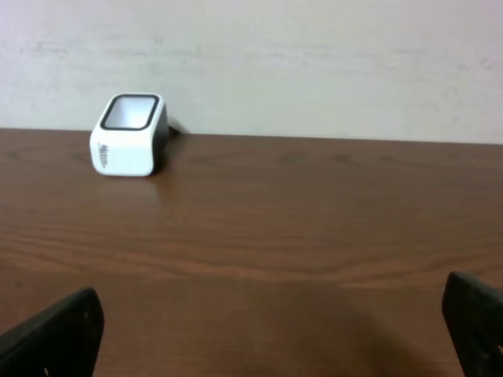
fingertip distance (the white barcode scanner) ... 42.3 cm
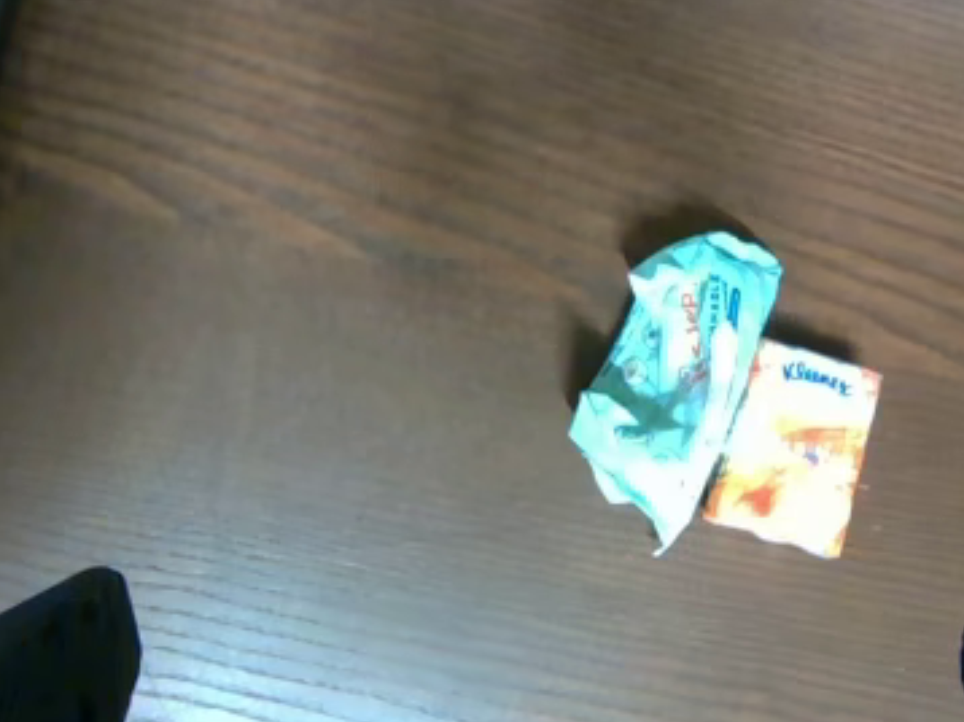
fingertip distance (the teal packet) ... 22.3 cm
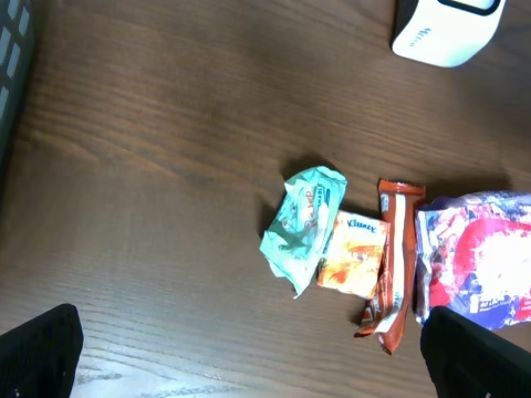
fingertip distance (the teal packet located at 297,236) ... 22.4 cm
